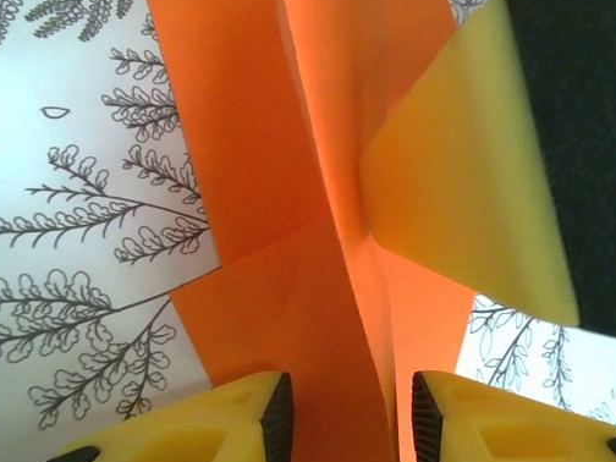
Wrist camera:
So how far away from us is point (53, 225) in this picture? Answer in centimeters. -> 8.8 centimeters.
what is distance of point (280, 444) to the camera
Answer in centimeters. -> The depth is 8.3 centimeters.
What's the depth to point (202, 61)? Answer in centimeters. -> Approximately 10.2 centimeters.
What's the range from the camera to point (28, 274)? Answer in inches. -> Approximately 3.3 inches.
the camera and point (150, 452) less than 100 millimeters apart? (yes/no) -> yes
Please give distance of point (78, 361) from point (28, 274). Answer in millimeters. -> ~17 millimeters
